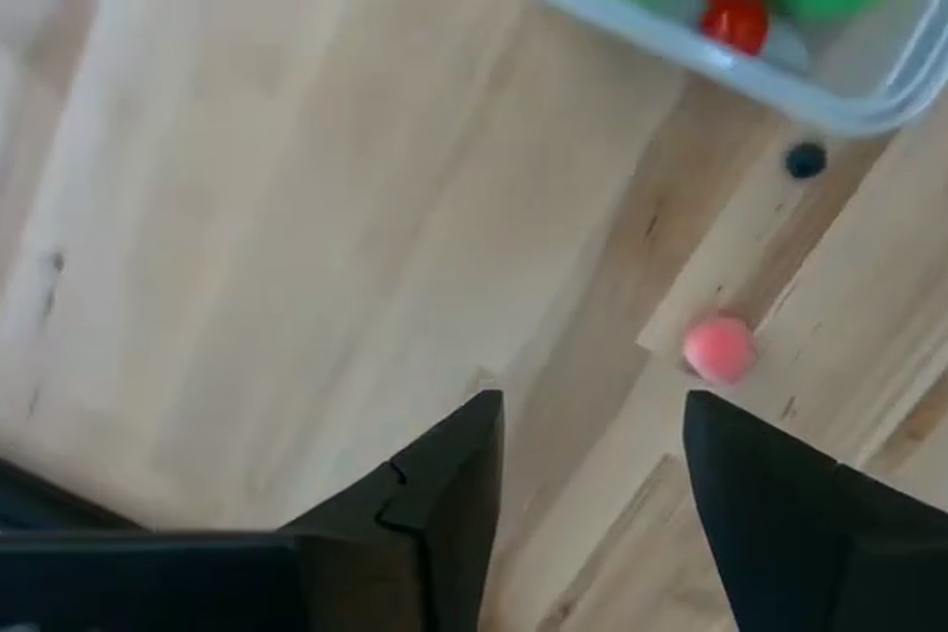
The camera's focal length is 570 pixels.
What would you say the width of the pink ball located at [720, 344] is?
~3.1cm
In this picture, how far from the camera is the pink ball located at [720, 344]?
~25.6cm
